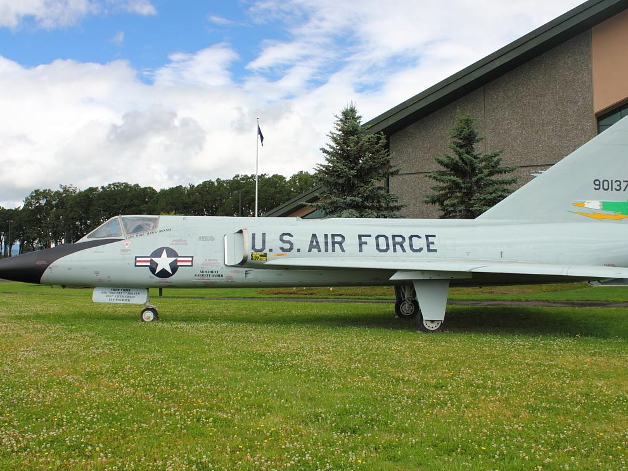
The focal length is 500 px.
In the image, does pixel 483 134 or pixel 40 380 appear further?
pixel 483 134

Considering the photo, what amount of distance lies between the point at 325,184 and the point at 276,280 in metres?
12.6

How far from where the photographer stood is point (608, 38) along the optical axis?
2732 centimetres

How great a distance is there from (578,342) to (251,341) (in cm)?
677

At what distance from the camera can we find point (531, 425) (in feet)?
16.7

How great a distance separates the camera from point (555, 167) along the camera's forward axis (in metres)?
13.1

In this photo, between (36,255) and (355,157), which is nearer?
(36,255)

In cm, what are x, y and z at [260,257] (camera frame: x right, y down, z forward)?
(-131, 55, 1231)

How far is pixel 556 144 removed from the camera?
28.3 meters

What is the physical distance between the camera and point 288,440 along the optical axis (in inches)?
182

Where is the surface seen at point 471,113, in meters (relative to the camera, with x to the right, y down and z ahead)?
(9.38, -7.26, 29.63)

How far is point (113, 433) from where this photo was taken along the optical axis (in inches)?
188

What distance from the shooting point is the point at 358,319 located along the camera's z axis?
1435cm

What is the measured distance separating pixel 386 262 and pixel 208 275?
457 cm

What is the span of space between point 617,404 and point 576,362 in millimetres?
2445

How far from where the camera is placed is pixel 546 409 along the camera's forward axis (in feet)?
18.5

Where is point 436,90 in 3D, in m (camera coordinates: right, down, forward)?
(7.06, -8.32, 28.53)

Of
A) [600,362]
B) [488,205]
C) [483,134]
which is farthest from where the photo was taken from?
[483,134]

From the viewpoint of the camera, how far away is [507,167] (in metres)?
26.2

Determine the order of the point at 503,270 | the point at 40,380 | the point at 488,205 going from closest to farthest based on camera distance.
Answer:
the point at 40,380 → the point at 503,270 → the point at 488,205

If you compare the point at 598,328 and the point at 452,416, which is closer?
the point at 452,416

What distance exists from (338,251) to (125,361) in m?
6.03

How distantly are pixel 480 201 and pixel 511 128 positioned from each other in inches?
319
